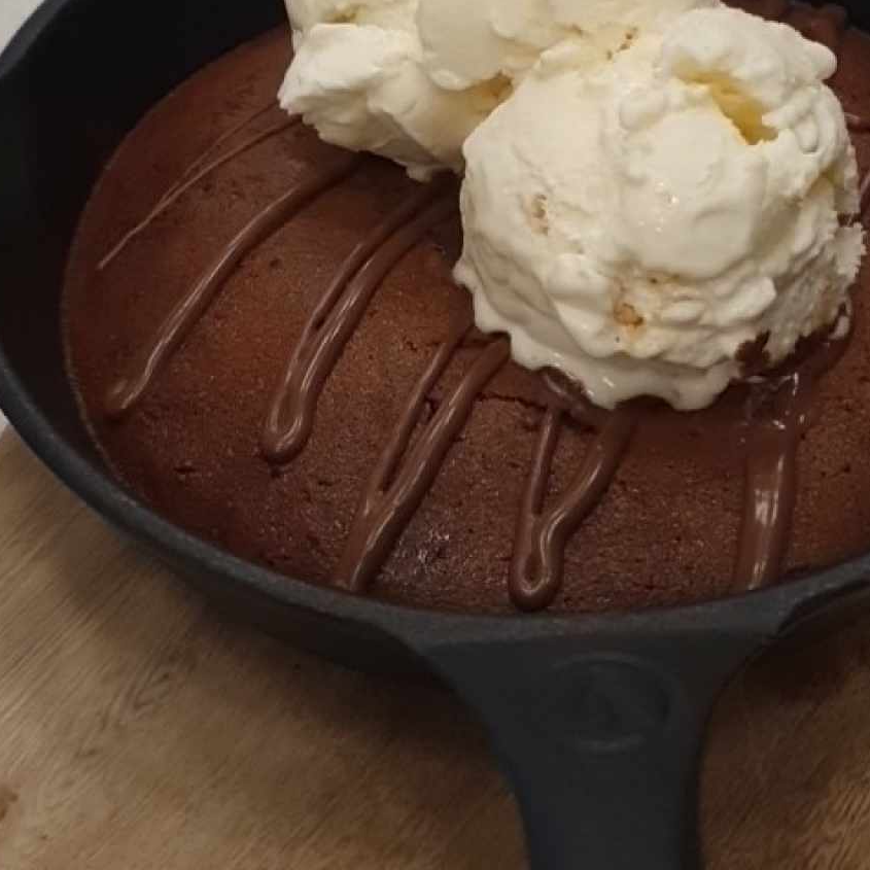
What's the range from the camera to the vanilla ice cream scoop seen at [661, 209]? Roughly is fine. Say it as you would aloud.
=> Three hundred four millimetres
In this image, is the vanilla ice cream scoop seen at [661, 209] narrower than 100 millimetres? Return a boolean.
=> True
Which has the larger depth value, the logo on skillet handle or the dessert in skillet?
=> The dessert in skillet
